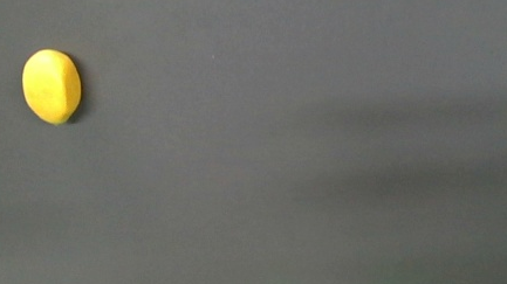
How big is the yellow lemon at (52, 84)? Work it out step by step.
True span ≈ 9.0 cm
Endpoints: (52, 49), (52, 124)
Span in pixels = 124 − 49 = 75 px
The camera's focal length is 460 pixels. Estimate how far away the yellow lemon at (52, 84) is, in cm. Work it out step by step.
Distance from the camera = focal length × true span ÷ span in pixels = 460 × 9.0 ÷ 75 = 55.2 cm
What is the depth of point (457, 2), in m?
0.503
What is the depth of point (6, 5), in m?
0.510
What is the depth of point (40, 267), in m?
0.632
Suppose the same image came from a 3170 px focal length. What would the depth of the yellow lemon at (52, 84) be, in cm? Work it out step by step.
Distance from the camera = focal length × true span ÷ span in pixels = 3170 × 9.0 ÷ 75 = 380.4 cm
